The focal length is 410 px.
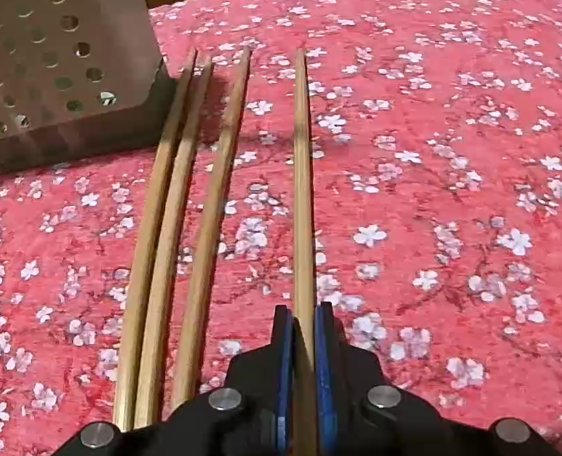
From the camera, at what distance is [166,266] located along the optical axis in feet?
0.49

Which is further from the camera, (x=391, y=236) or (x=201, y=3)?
(x=201, y=3)

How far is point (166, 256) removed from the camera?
0.496ft

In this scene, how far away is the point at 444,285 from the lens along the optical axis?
132 millimetres

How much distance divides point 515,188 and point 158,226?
0.484 ft

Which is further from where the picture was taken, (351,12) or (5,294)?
(351,12)

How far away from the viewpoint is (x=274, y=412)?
0.08 meters

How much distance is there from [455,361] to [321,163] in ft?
0.32

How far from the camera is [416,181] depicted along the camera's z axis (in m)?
0.16

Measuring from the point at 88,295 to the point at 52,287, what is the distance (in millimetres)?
21

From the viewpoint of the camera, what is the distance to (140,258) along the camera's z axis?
0.15m

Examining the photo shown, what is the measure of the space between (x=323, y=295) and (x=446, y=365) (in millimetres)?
47

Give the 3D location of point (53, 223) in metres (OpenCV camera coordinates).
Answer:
(-0.108, -0.001, 0.176)

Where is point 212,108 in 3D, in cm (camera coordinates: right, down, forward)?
(-3.6, -6.2, 20.8)

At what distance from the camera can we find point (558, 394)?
10.1 cm

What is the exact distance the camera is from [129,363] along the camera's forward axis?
130 millimetres

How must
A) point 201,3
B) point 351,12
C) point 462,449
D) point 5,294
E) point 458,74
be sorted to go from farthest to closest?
point 201,3
point 351,12
point 458,74
point 5,294
point 462,449

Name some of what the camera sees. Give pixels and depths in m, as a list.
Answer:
- single chopstick (301,180): 0.167 m
